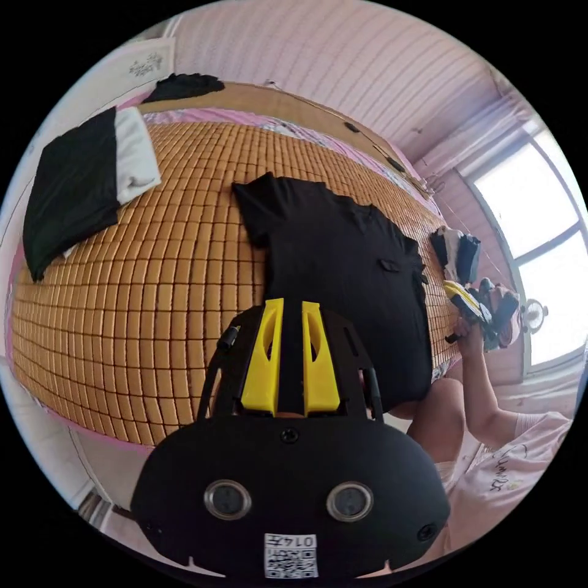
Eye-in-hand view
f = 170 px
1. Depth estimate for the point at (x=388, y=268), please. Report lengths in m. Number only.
0.454
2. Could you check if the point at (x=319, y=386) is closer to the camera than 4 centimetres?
no
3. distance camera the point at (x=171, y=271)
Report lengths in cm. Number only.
23.7
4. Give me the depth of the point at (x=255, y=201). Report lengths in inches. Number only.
13.1
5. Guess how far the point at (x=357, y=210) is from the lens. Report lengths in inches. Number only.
18.7
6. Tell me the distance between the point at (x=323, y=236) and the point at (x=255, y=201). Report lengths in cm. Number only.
17.2
